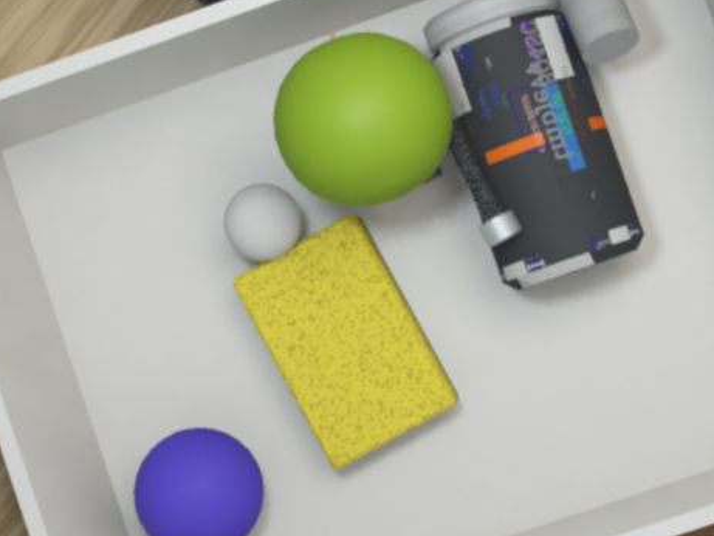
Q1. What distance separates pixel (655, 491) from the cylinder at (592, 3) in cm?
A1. About 25.1 centimeters.

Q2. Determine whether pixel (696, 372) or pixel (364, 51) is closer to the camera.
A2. Pixel (364, 51).

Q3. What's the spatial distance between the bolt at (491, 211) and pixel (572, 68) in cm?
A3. About 8.3 centimeters.

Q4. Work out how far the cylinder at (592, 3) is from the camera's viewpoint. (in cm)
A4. About 78.1 centimeters.

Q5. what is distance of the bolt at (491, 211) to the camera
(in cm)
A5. About 77.8 centimeters.

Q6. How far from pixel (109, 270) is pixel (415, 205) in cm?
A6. About 17.0 centimeters.

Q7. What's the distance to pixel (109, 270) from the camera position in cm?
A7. About 88.6 centimeters.

